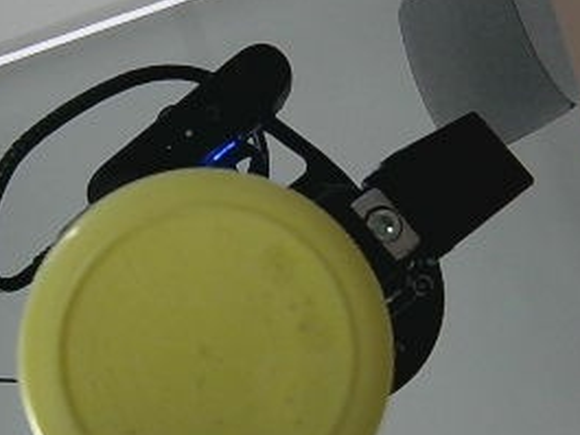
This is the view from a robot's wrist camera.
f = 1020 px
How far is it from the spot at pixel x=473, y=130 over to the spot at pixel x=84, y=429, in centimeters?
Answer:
14.2 cm
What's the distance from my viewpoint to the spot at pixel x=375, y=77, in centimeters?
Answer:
254.8 cm
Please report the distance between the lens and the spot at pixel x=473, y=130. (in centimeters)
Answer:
29.6 cm
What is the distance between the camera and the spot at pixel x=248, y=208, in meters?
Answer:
0.225 m
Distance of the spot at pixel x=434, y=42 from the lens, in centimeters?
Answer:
220.9 cm
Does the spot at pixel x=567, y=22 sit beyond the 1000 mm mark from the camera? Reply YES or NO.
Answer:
YES
